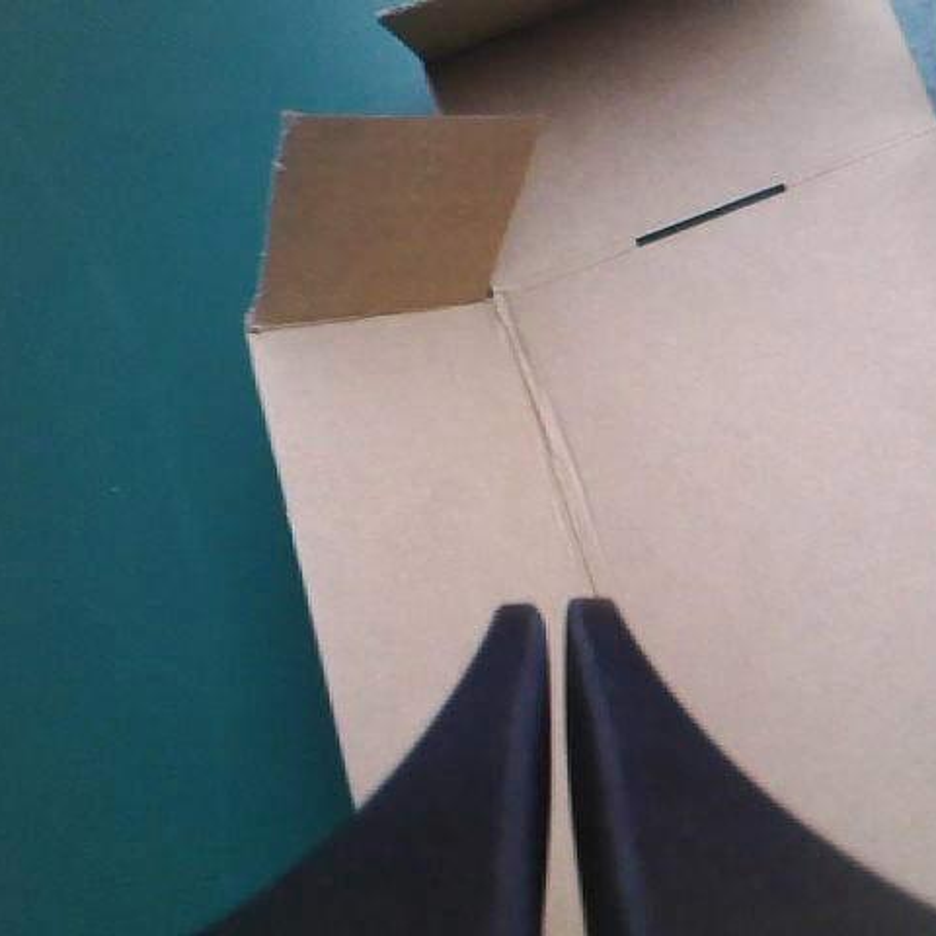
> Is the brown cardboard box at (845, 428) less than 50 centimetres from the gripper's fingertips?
yes
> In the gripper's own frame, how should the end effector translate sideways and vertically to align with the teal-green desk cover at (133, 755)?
16.0 centimetres left / 18.5 centimetres down
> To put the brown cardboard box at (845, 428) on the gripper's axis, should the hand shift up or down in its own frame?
down
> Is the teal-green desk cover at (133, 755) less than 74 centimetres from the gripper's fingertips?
yes
